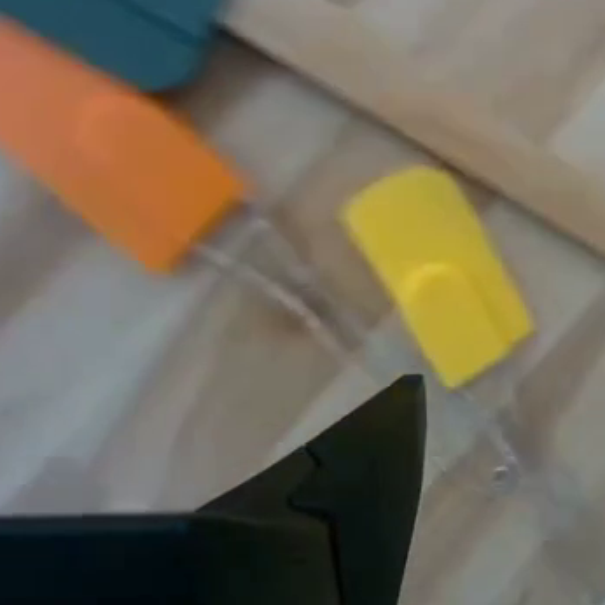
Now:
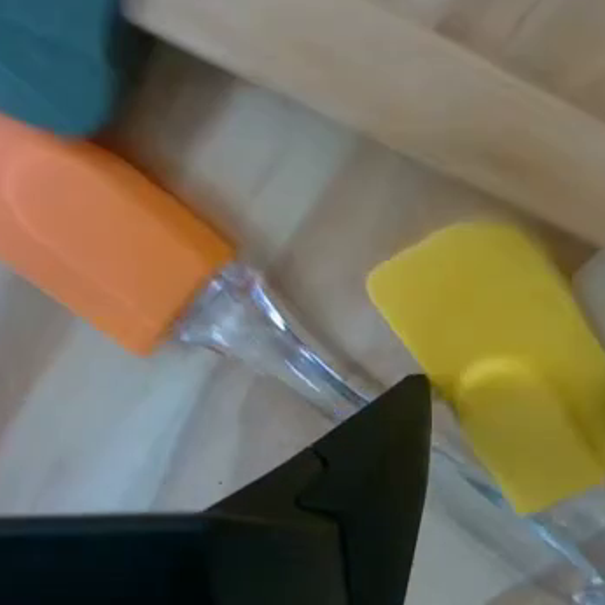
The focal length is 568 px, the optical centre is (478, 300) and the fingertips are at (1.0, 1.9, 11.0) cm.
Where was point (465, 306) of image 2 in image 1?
[414, 229]
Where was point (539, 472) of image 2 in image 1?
[462, 351]
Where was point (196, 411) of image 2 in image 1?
[181, 335]
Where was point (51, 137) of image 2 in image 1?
[132, 88]
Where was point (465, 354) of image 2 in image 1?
[415, 259]
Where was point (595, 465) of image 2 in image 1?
[501, 342]
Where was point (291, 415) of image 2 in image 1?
[267, 329]
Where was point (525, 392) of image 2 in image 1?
[456, 286]
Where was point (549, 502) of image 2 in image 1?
[470, 376]
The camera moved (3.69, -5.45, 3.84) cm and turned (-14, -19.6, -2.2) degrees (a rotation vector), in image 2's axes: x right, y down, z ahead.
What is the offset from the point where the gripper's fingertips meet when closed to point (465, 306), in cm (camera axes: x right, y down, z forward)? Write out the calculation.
Match in image 1: (414, 229)
Lens distortion: small
Corrected for the turn = (414, 229) rotated by (14, 19.6, 2.2) degrees = (620, 77)
Parallax in y = 77 - 306 = -229 px
Pixels from centre = 77 - 300 = -223 px
Depth = (focal length · move down - pixels from centre · move ahead) / parallax = (568 · (-5.45) - (-223) · 3.84) / (-229) = (-3095.6 - (-856.32)) / (-229) = -2239.28 / (-229) = 9.8 cm
Right of the camera = (x - centre x) · depth / focal length = (465 - 478) · 9.8 / 568 = -0.2 cm
Down from the camera = (y - centre y) · depth / focal length = (306 - 300) · 9.8 / 568 = 0.1 cm
Offset = (right, down, depth) - fingertips = (-0.2, 0.1, 9.8) - (1.0, 1.9, 11.0) = (-1.2, -1.8, -1.2) cm
Between the fingers? no
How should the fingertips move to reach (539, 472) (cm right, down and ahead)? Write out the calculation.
Match in image 1: (462, 351)
Lens distortion: small
Corrected for the turn = (462, 351) rotated by (14, 19.6, 2.2) degrees = (665, 212)
Parallax in y = 212 - 472 = -260 px
Pixels from centre = 212 - 300 = -88 px
Depth = (focal length · move down - pixels from centre · move ahead) / parallax = (568 · (-5.45) - (-88) · 3.84) / (-260) = (-3095.6 - (-337.92)) / (-260) = -2757.68 / (-260) = 10.6 cm
Right of the camera = (x - centre x) · depth / focal length = (539 - 478) · 10.6 / 568 = 1.1 cm
Down from the camera = (y - centre y) · depth / focal length = (472 - 300) · 10.6 / 568 = 3.2 cm
Offset = (right, down, depth) - fingertips = (1.1, 3.2, 10.6) - (1.0, 1.9, 11.0) = (0.1, 1.3, -0.4) cm
Between the fingers? maybe
